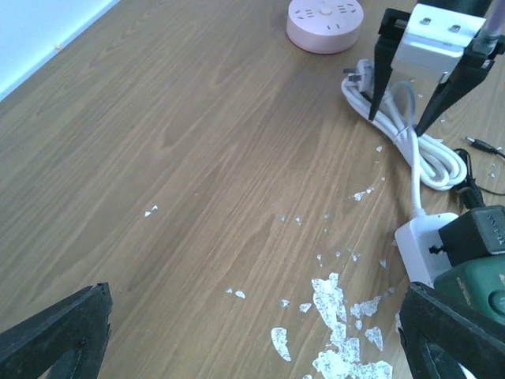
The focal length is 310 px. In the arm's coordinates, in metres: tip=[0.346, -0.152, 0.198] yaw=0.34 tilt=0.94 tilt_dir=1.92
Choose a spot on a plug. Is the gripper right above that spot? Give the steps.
Plug: at (480, 277)
Where the gripper would land: (258, 337)
Gap right in the picture ≈ 0.135 m
Gap up in the picture ≈ 0.025 m
Picture right, in the arm's axes = (cos(yaw), sin(yaw)) = (cos(0.34), sin(0.34)) = (0.943, 0.333)
Picture up, in the arm's axes = (-sin(yaw), cos(yaw)) = (-0.333, 0.943)
Move = gap right * picture right + gap up * picture up = 0.135 * (0.943, 0.333) + 0.025 * (-0.333, 0.943) = (0.119, 0.069) m
Goal = tip + move = (0.346, -0.152) + (0.119, 0.069) = (0.465, -0.083) m
Distance to move = sqrt(0.119^2 + 0.069^2) = 0.138 m
Lined up (within 0.02 m)? 0.138 >= 0.02, so no
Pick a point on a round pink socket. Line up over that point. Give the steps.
Round pink socket: at (324, 22)
Where the gripper would land: (258, 337)
Gap right in the picture ≈ 0.097 m
Gap up in the picture ≈ 0.369 m
Picture right, in the arm's axes = (cos(yaw), sin(yaw)) = (cos(0.34), sin(0.34)) = (0.943, 0.333)
Picture up, in the arm's axes = (-sin(yaw), cos(yaw)) = (-0.333, 0.943)
Move = gap right * picture right + gap up * picture up = 0.097 * (0.943, 0.333) + 0.369 * (-0.333, 0.943) = (-0.031, 0.380) m
Goal = tip + move = (0.346, -0.152) + (-0.031, 0.380) = (0.315, 0.228) m
Distance to move = sqrt((-0.031)^2 + 0.380^2) = 0.381 m
Already lined up (within 0.02 m)? 0.381 >= 0.02, so no
